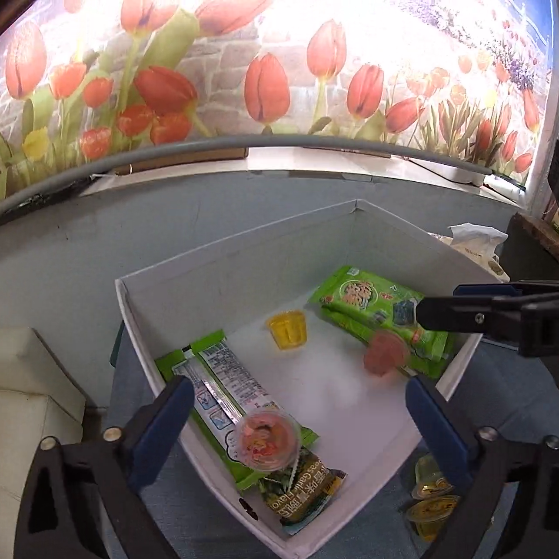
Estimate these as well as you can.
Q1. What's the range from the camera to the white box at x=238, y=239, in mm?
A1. That's 225 mm.

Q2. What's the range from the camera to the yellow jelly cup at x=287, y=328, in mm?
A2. That's 273 mm.

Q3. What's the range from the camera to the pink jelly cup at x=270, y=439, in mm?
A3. That's 169 mm.

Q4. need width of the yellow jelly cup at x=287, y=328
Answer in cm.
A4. Close to 3.9 cm.

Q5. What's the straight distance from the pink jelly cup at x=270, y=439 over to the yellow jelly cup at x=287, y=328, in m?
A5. They're about 0.125 m apart.

